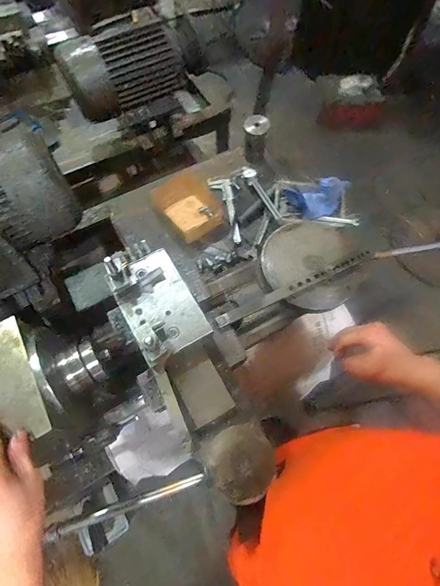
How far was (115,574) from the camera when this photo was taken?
1.112 m

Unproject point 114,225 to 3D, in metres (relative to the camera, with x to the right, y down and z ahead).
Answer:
(-0.277, -0.178, 0.835)

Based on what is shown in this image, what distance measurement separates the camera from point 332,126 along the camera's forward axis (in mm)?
2027

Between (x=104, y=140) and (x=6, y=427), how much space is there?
854 millimetres

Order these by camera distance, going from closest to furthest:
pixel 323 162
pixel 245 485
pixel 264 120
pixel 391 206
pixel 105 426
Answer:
pixel 245 485 → pixel 105 426 → pixel 264 120 → pixel 391 206 → pixel 323 162

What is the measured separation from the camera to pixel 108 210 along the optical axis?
0.836 meters

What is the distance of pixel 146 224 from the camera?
0.850m

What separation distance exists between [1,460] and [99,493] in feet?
1.349

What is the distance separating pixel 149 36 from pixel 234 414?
36.14 inches

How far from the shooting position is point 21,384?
14.83 inches

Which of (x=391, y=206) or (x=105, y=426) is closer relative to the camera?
(x=105, y=426)

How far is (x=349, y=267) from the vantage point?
24.07 inches

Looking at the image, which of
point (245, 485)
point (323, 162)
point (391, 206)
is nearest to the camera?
point (245, 485)

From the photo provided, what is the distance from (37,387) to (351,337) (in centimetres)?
41.1

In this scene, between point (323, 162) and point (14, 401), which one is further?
point (323, 162)

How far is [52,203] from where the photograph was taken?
0.569 meters

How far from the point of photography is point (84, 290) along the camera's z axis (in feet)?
3.615

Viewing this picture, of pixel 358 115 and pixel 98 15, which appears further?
pixel 358 115

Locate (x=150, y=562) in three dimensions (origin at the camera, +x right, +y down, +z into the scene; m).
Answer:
(-0.253, 0.976, 1.157)

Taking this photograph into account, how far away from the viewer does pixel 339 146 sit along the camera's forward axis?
81.34 inches

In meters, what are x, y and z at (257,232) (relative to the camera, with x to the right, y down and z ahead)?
(0.097, -0.156, 0.824)

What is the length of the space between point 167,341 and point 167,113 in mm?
722

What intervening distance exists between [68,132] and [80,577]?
1.447m
